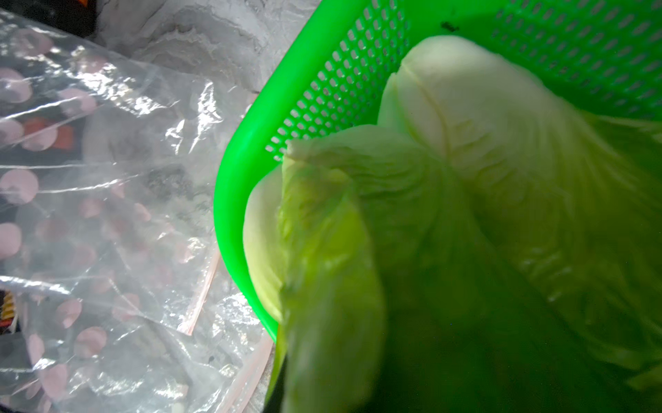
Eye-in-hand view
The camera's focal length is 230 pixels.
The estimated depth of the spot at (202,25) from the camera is 12 inches.
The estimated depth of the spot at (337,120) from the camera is 7 inches.
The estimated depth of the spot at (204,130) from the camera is 11 inches.
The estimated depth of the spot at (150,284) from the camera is 12 inches.
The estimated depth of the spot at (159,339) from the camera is 12 inches.
